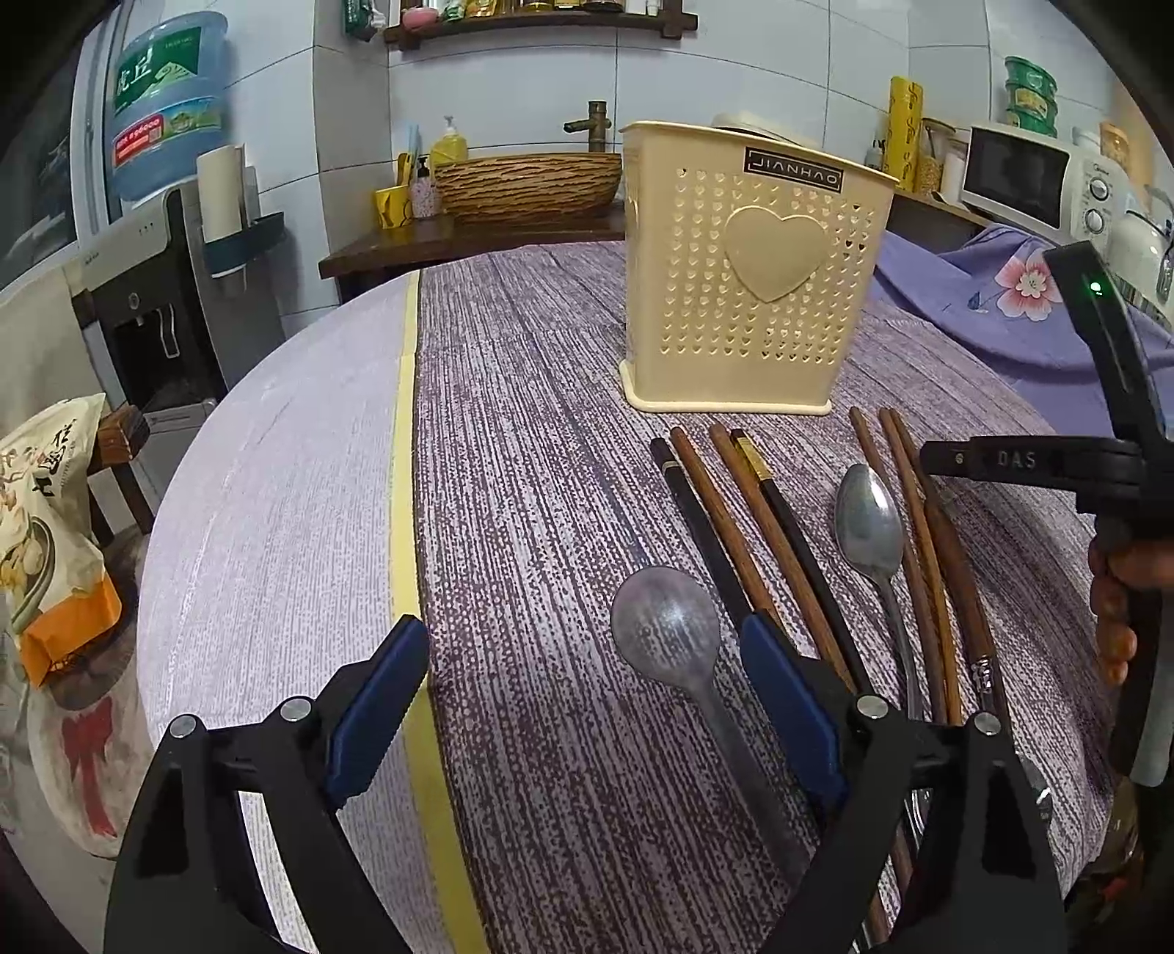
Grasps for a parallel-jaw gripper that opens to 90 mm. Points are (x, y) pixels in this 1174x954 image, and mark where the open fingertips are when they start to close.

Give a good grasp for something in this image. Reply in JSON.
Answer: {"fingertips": [[544, 611], [779, 633]]}

